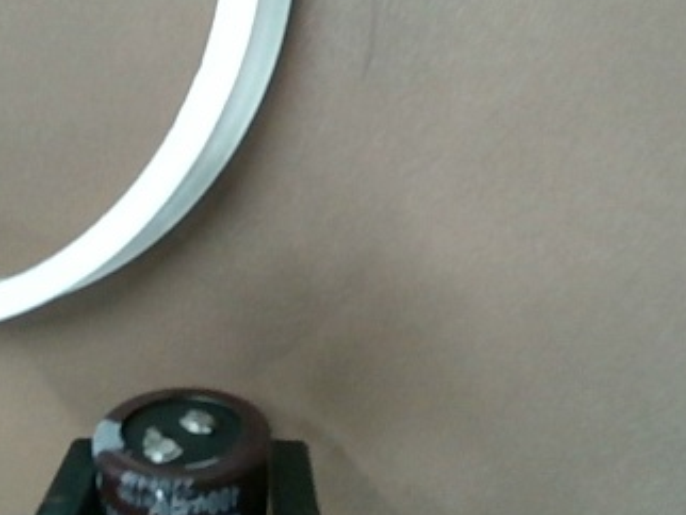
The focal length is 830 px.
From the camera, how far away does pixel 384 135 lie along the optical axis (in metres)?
0.165

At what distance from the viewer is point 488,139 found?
162mm

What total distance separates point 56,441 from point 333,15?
113 millimetres

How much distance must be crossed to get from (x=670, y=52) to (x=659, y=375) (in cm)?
6.0

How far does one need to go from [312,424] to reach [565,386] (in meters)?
0.051

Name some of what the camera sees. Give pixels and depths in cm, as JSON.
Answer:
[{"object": "white curved clamp", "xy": [190, 175], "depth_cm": 15.2}, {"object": "dark brown capacitor", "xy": [182, 503], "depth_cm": 12.6}]

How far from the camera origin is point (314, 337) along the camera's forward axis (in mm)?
173

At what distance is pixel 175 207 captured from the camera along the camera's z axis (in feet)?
0.521

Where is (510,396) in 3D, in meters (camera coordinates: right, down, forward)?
(0.032, 0.027, 0.168)

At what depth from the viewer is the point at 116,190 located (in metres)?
0.175

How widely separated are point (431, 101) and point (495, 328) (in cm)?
4.6

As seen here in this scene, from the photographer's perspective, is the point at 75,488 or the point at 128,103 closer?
the point at 75,488

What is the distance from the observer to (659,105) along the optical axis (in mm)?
157

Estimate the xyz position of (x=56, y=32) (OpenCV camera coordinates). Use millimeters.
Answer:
(-63, -49, 172)

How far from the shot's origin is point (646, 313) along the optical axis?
0.162m

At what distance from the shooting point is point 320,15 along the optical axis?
0.537ft

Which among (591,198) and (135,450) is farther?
(591,198)
